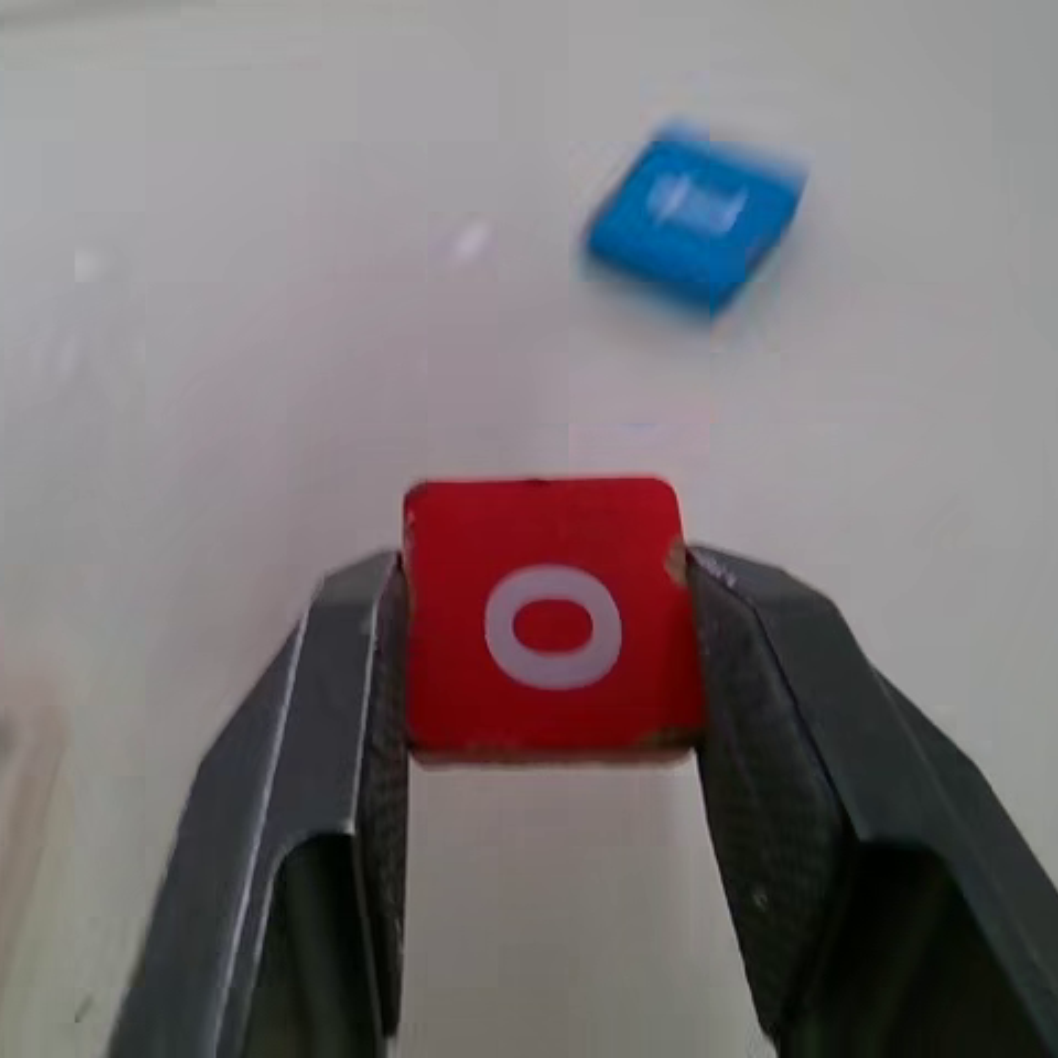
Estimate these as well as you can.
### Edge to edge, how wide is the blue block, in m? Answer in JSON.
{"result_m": 0.031}

